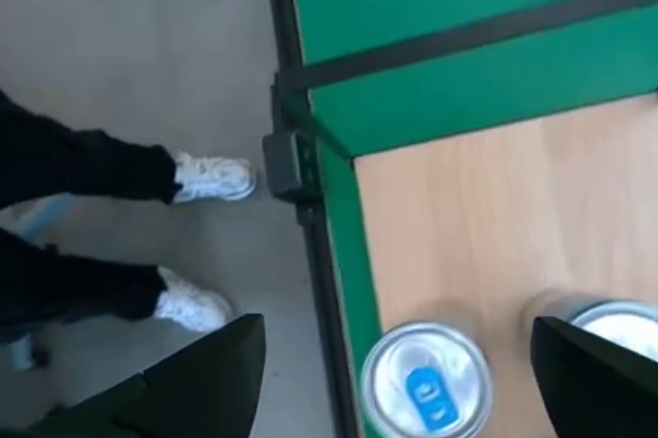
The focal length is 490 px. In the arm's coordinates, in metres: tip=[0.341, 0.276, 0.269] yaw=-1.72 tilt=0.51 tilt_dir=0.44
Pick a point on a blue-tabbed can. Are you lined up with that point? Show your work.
Blue-tabbed can: at (426, 389)
Where the gripper would land: (468, 301)
Error right in the picture ≈ -0.006 m
Error up in the picture ≈ -0.027 m
Picture right, in the arm's axes = (cos(yaw), sin(yaw)) = (cos(-1.72), sin(-1.72)) = (-0.149, -0.989)
Picture up, in the arm's axes = (-sin(yaw), cos(yaw)) = (0.989, -0.149)
Move = error right · picture right + error up · picture up = -0.006 · (-0.149, -0.989) + (-0.027) · (0.989, -0.149) = (-0.026, 0.010) m
Goal = tip + move = (0.341, 0.276) + (-0.026, 0.010) = (0.315, 0.286) m
Distance to move = √((-0.026)² + 0.010²) = 0.028 m
Lined up (within 0.02 m)? 0.028 ≥ 0.02, so no
